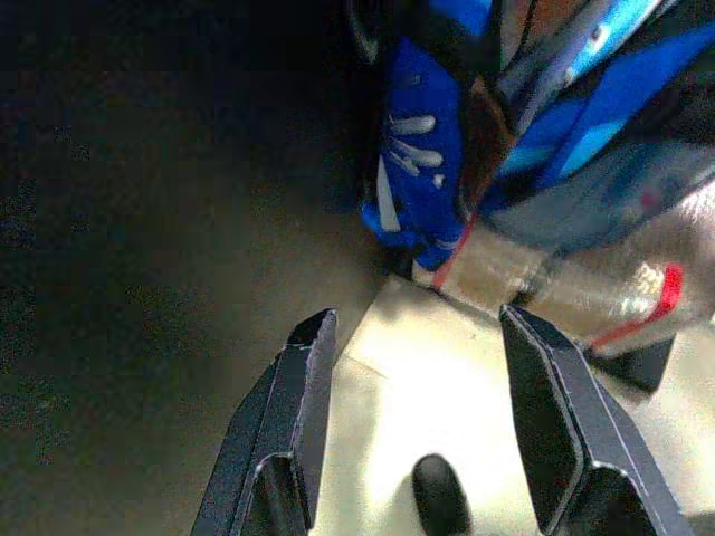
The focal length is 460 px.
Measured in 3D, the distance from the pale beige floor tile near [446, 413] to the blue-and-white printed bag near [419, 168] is 48.7 cm.
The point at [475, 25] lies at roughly 17.8 cm from the camera.
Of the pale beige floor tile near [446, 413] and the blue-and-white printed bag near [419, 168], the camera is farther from the pale beige floor tile.
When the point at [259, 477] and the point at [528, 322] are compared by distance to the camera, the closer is the point at [259, 477].
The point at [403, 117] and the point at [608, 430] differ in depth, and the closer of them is the point at [608, 430].
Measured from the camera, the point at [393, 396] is 68.7 cm away.
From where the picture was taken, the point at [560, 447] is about 7.5 cm away.
